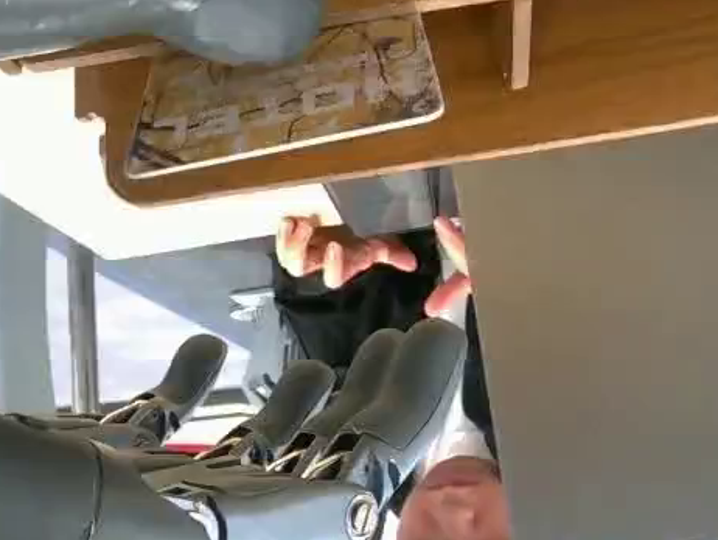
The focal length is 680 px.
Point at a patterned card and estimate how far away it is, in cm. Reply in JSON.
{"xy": [294, 89], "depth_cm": 11.9}
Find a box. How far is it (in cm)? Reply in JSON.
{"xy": [669, 45], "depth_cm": 14.4}
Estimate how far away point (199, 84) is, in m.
0.127
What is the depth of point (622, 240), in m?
0.326
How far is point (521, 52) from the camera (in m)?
0.136
